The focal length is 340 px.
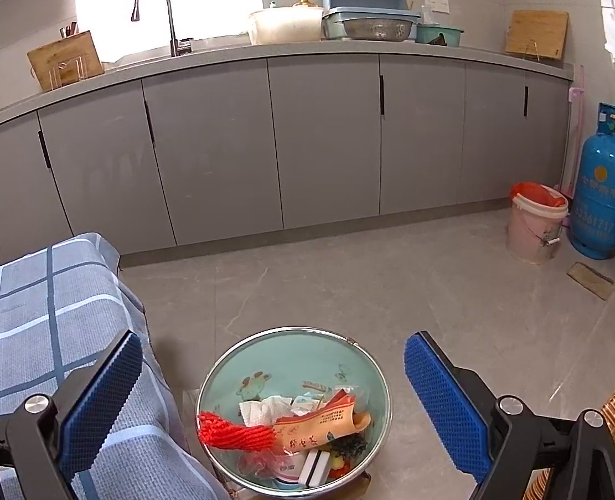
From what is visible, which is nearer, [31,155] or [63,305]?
[63,305]

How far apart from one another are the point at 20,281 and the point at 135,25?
1.466 metres

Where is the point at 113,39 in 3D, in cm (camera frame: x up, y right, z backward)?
(103.5, -92.0, -123.1)

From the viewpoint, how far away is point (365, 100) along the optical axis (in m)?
1.156

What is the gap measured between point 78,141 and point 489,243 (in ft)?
5.522

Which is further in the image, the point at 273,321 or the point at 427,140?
the point at 427,140

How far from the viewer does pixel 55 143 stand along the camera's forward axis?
0.945m

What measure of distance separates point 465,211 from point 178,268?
1.332 metres

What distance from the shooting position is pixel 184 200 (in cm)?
119.5

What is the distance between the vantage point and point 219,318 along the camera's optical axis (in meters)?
1.060

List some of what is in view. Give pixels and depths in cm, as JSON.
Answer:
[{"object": "basin", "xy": [367, 378], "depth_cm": 40.3}, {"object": "table", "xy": [60, 320], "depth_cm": 32.3}, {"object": "trash", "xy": [298, 428], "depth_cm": 41.1}]

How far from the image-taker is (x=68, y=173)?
101.6 centimetres

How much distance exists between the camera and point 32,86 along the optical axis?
1.198 metres

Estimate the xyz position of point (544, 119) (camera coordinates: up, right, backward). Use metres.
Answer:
(0.658, 1.268, -1.377)

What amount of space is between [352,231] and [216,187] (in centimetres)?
60.1

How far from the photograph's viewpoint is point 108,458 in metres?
0.189

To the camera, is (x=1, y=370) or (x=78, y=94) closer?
(x=1, y=370)

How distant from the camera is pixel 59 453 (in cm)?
5.2
